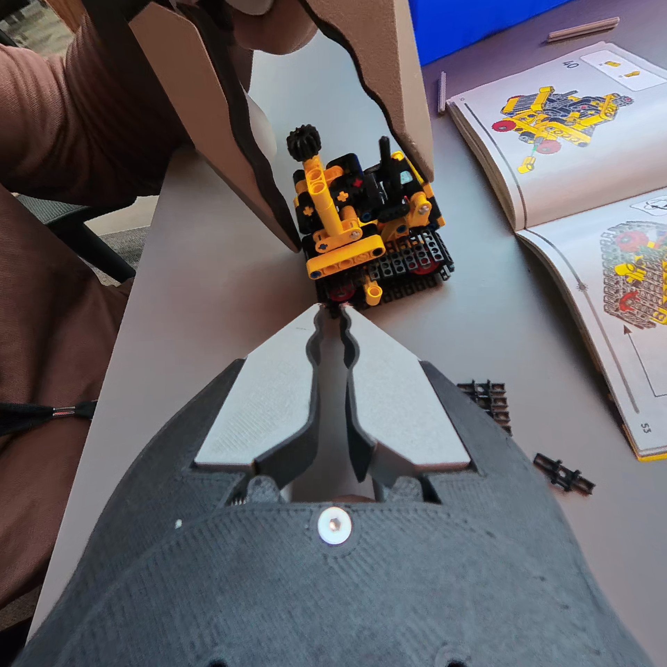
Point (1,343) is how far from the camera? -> About 222 mm from the camera.
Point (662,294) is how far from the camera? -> About 118 mm from the camera.
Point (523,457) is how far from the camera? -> About 66 mm from the camera.
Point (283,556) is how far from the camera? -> About 46 mm from the camera.
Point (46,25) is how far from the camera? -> About 2553 mm from the camera.
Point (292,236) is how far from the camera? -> About 145 mm from the camera.
